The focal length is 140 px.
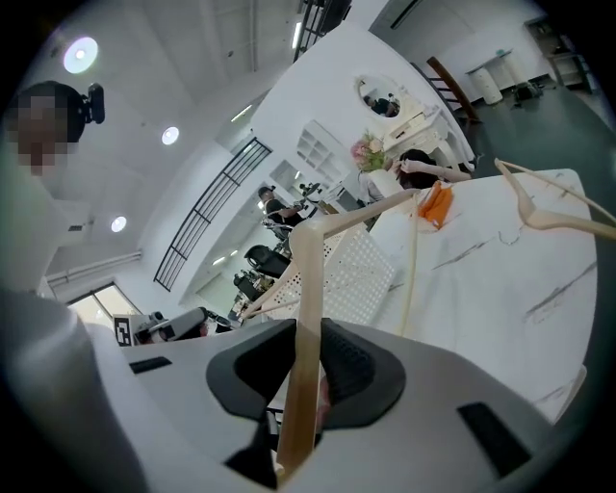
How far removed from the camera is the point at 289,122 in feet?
8.150

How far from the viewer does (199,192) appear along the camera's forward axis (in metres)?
3.821

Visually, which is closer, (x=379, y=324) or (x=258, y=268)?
(x=379, y=324)

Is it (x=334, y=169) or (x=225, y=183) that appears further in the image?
(x=225, y=183)

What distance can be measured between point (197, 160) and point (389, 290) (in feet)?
19.460

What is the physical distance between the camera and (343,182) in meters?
2.363

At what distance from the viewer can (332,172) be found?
293.9 cm

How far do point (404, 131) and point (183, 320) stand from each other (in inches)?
83.25

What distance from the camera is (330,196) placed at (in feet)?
8.947

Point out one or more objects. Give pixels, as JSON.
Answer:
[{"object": "bar", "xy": [306, 290]}]

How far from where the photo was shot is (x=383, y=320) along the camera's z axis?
31.9 centimetres

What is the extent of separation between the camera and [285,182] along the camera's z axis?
484.6 centimetres

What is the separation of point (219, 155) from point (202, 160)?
616 millimetres

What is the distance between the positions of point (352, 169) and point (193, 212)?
469.0cm

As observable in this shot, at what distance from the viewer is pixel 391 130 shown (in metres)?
1.341

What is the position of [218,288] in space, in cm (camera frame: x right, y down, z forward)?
(-390.5, 175.5, 559.5)

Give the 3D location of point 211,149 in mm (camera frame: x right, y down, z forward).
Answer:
(-3248, -3259, 3742)

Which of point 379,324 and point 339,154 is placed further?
point 339,154
